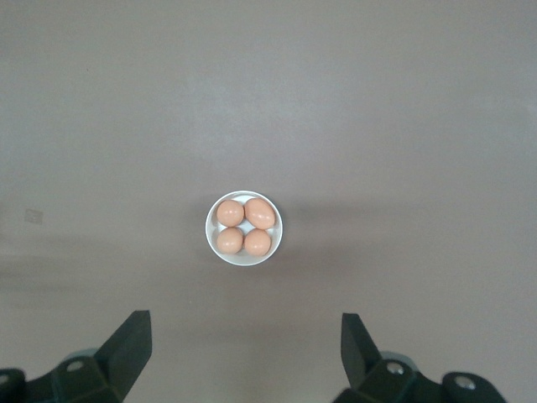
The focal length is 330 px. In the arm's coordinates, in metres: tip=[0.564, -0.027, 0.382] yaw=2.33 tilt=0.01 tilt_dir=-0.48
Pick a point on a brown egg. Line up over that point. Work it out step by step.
Brown egg: pixel (260, 213)
Spot straight below the gripper: (263, 215)
Offset right in the picture ≈ -0.004 m
Offset up in the picture ≈ 0.003 m
Picture right, in the arm's axes = (cos(yaw), sin(yaw)) = (cos(2.33), sin(2.33)) = (-0.688, 0.725)
Picture up, in the arm's axes = (-sin(yaw), cos(yaw)) = (-0.725, -0.688)
Move = offset right × picture right + offset up × picture up = -0.004 × (-0.688, 0.725) + 0.003 × (-0.725, -0.688) = (0.001, -0.005) m
New position = tip + move = (0.564, -0.027) + (0.001, -0.005) = (0.565, -0.032) m
Length of the move = √(0.001² + (-0.005)²) = 0.005 m
Lined up before moving (within 0.02 m)? 0.005 < 0.02, so yes
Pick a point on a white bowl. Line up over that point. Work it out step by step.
White bowl: pixel (213, 227)
Spot straight below the gripper: (263, 215)
Offset right in the picture ≈ -0.079 m
Offset up in the picture ≈ -0.018 m
Picture right, in the arm's axes = (cos(yaw), sin(yaw)) = (cos(2.33), sin(2.33)) = (-0.688, 0.725)
Picture up, in the arm's axes = (-sin(yaw), cos(yaw)) = (-0.725, -0.688)
Move = offset right × picture right + offset up × picture up = -0.079 × (-0.688, 0.725) + (-0.018) × (-0.725, -0.688) = (0.067, -0.045) m
New position = tip + move = (0.564, -0.027) + (0.067, -0.045) = (0.631, -0.072) m
Length of the move = √(0.067² + (-0.045)²) = 0.081 m
Lined up before moving (within 0.02 m)? 0.081 ≥ 0.02, so no
